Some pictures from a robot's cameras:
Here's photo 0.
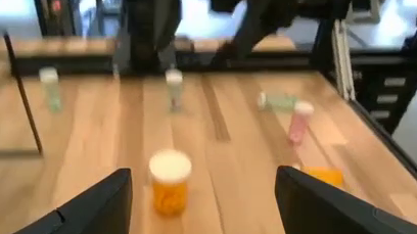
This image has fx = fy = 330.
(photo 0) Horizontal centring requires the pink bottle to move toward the left.
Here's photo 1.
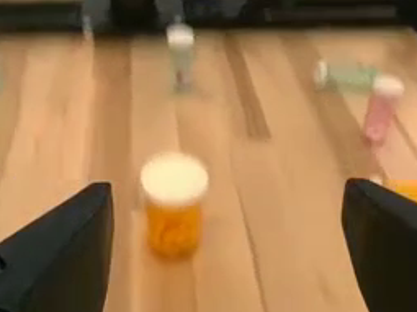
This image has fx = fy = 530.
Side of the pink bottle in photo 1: right.
